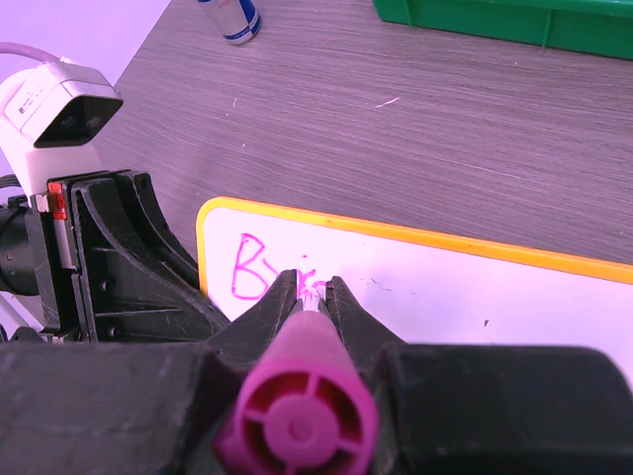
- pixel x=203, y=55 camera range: 50.0 cm
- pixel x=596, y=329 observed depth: 14.0 cm
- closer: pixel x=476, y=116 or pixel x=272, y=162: pixel x=476, y=116
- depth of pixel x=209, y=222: 21.9 cm
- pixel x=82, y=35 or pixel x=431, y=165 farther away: pixel x=82, y=35
